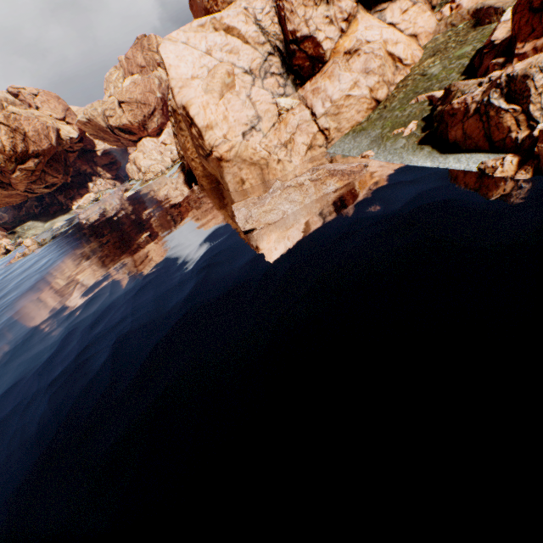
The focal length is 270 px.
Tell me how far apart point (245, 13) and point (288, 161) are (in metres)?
23.0

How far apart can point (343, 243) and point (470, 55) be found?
2541 cm

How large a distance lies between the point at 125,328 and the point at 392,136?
2876 cm

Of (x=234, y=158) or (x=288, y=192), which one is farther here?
(x=234, y=158)

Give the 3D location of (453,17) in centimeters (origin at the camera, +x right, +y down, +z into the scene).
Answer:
(2218, -3097, 3309)

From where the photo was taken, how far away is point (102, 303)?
25.5m

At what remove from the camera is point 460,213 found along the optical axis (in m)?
14.9

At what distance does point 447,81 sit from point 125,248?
41213 mm

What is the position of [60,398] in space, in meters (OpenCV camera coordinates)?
(-12.90, 7.76, 16.61)

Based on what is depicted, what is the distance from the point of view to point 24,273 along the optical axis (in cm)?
5278

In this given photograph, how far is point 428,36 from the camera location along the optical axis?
3500cm

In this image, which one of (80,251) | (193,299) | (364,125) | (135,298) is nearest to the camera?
(193,299)

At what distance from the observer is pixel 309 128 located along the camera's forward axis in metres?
35.1

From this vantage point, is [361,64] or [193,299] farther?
[361,64]

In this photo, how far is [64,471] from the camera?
40.2 feet

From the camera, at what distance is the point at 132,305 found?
73.8 ft

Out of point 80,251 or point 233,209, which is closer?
point 233,209

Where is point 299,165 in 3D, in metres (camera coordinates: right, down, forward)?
(3.51, -13.57, 34.59)

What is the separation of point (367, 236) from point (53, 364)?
952 inches

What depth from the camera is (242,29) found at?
38.1 metres

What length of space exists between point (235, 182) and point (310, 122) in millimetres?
12323

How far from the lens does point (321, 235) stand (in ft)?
62.7

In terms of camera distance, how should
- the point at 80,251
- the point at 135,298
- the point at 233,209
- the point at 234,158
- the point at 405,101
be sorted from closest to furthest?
1. the point at 135,298
2. the point at 233,209
3. the point at 405,101
4. the point at 234,158
5. the point at 80,251
